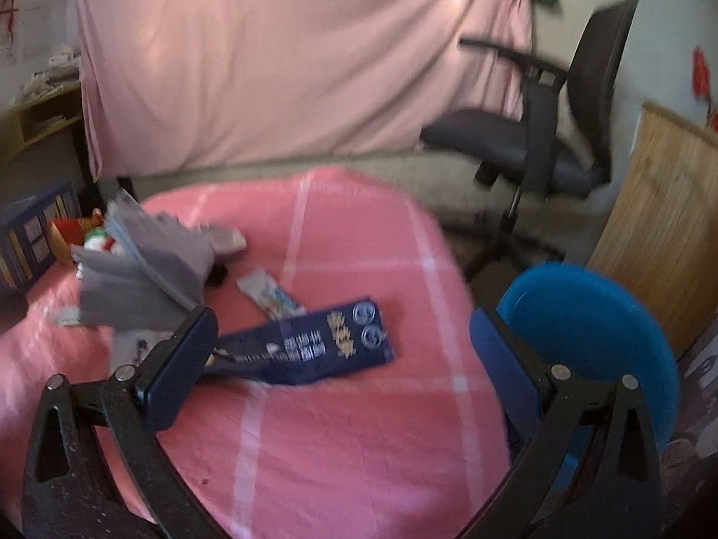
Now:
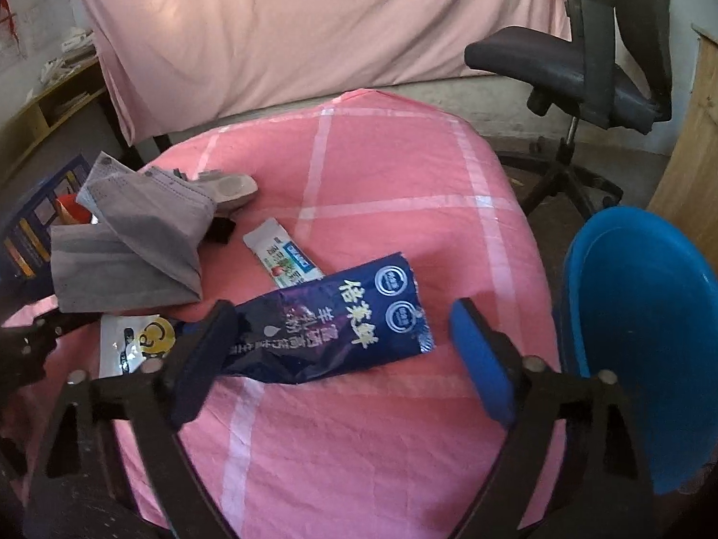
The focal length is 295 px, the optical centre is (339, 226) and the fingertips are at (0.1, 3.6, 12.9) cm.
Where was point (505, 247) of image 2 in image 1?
[445, 297]
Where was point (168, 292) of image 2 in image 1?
[178, 318]
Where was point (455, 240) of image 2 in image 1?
[407, 290]
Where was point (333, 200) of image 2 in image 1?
[311, 258]
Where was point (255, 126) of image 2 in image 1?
[242, 189]
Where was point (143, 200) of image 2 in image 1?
[163, 238]
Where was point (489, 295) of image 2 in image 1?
[434, 328]
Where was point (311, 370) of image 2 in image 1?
[306, 375]
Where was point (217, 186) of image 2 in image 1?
[213, 237]
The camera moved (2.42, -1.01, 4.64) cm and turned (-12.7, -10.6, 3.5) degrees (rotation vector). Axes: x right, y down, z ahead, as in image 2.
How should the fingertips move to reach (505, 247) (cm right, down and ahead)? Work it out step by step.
In image 1: (445, 297)
Lens distortion: too large to triangulate
Estimated depth ~ 13.0 cm
Right of the camera ~ 8.2 cm
Down from the camera ~ 1.1 cm
Offset = (right, down, depth) - fingertips = (8.2, 1.1, 13.0) - (0.1, 3.6, 12.9) = (8.1, -2.5, 0.1) cm
Would closing now pinch that exact spot? no
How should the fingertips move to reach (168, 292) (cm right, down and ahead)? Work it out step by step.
In image 1: (178, 318)
Lens distortion: large, but it mostly cancels out here
Corrected for the turn = (178, 318) rotated by (12.7, 10.6, -3.5) degrees = (251, 253)
Disparity in x = 251 - 168 = 83 px
Pixels from centre = 251 - 339 = -88 px
Depth = (focal length * move right - pixels from centre * move ahead) / disparity = (295 * 2.42 - (-88) * 4.64) / 83 = (713.9 - (-408.32)) / 83 = 1122.22 / 83 = 13.5 cm
Right of the camera ~ -9.1 cm
Down from the camera ~ 3.5 cm
Offset = (right, down, depth) - fingertips = (-9.1, 3.5, 13.5) - (0.1, 3.6, 12.9) = (-9.2, -0.1, 0.6) cm
Would closing now pinch that exact spot? no
